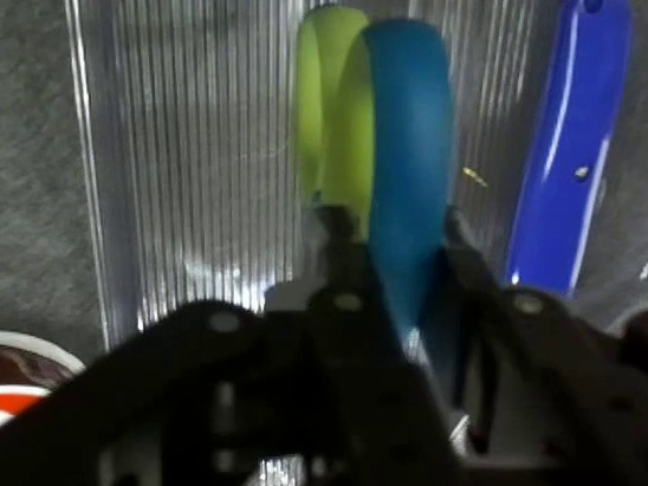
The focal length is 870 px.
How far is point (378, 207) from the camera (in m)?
0.15
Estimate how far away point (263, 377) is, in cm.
11.9
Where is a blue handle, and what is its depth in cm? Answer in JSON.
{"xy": [593, 46], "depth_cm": 24.6}
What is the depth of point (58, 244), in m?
0.26
